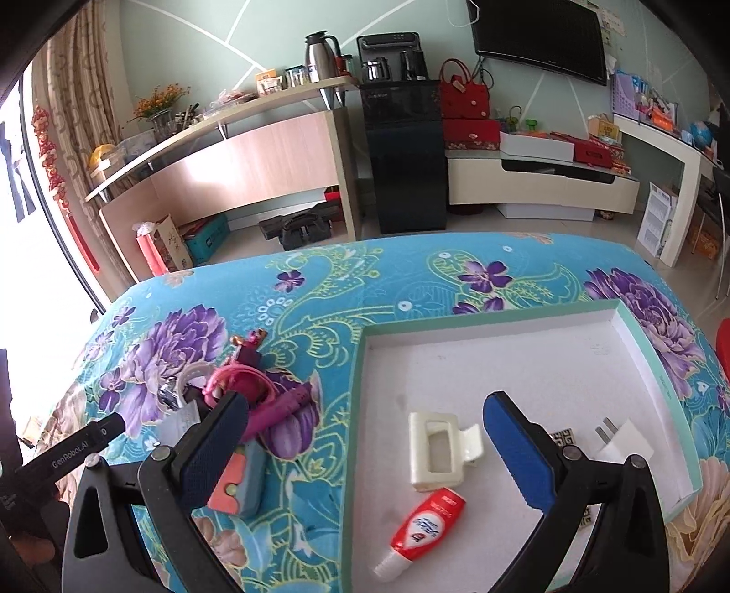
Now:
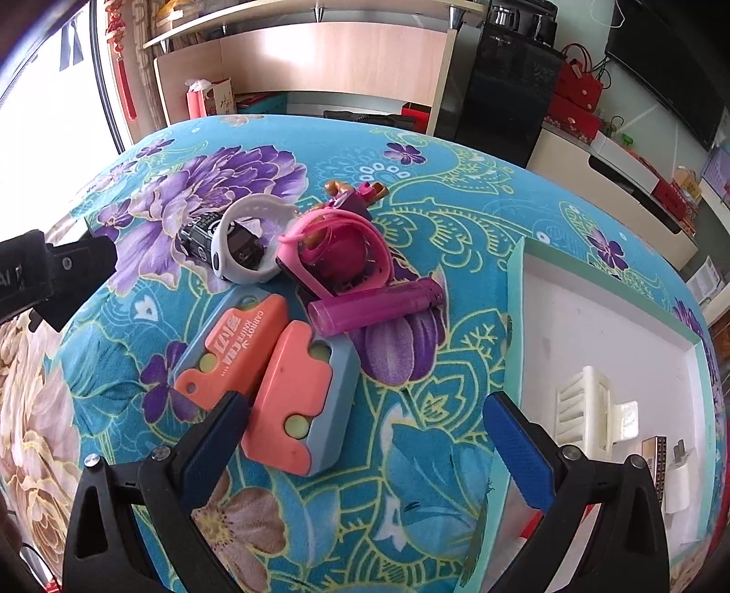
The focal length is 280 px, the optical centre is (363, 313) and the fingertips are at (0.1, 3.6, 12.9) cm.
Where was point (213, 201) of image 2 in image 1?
[173, 362]
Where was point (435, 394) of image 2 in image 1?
[315, 458]
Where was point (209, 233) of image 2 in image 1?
[174, 394]
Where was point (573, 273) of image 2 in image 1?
[429, 330]
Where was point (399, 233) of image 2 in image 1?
[286, 355]
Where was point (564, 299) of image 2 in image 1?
[422, 354]
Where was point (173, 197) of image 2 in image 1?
[147, 363]
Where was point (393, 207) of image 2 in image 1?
[281, 335]
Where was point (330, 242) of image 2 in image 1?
[233, 384]
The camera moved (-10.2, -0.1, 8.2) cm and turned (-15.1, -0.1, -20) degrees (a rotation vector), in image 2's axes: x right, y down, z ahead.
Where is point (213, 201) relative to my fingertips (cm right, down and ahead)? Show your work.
Match in image 1: (173, 362)
Lens distortion: too large to triangulate
Estimated depth ~ 20.5 cm
Right of the camera ~ -13.1 cm
Down from the camera ~ -9.8 cm
Offset = (right, down, depth) - fingertips = (-13.1, -9.8, 20.5) - (0.1, 3.6, 12.9) = (-13.2, -13.4, 7.6) cm
Would the fingertips close on that exact spot? no
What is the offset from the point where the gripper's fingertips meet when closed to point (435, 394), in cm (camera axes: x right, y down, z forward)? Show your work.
Match in image 1: (315, 458)
Lens distortion: too large to triangulate
Estimated depth ~ 13.7 cm
Right of the camera ~ 3.7 cm
Down from the camera ~ 4.2 cm
Offset = (right, down, depth) - fingertips = (3.7, 4.2, 13.7) - (0.1, 3.6, 12.9) = (3.6, 0.6, 0.8) cm
Would the fingertips close on that exact spot? maybe
